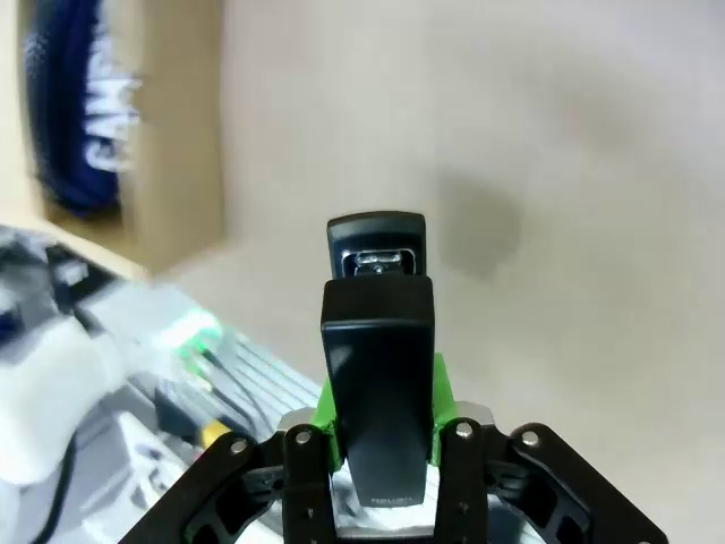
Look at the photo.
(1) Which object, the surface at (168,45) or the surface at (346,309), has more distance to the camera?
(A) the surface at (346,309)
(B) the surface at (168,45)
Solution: (B)
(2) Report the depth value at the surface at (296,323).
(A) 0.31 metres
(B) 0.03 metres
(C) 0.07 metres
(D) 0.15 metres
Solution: (A)
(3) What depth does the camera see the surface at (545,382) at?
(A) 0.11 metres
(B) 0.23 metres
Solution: (B)
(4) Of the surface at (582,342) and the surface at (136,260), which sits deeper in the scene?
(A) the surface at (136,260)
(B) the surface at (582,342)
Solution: (A)
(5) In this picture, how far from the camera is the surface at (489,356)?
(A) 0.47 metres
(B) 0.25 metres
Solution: (B)
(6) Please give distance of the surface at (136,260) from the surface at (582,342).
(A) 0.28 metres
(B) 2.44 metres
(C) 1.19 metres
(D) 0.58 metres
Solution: (A)
